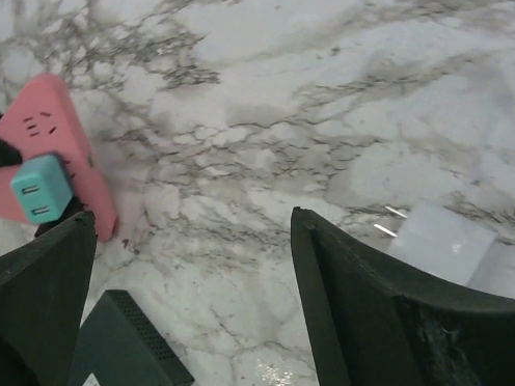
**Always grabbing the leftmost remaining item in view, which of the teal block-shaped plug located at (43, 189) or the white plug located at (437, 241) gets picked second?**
The white plug.

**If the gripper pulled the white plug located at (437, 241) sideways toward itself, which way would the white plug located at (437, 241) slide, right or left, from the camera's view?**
Left.

